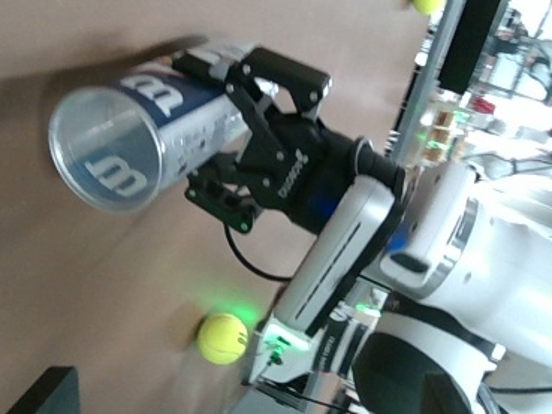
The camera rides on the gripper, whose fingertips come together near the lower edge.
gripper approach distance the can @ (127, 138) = 18.3 cm
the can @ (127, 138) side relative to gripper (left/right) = left
